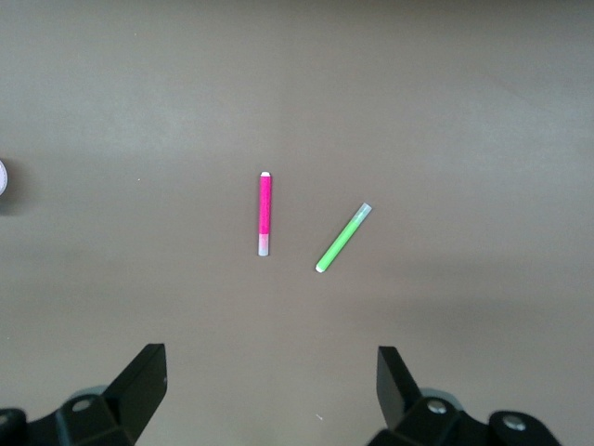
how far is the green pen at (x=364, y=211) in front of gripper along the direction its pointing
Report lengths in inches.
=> 16.3 inches
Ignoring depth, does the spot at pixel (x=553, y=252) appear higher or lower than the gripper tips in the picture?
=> Higher
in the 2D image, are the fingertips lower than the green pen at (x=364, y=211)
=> Yes
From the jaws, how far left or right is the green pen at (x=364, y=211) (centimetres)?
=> Right by 11.8 centimetres
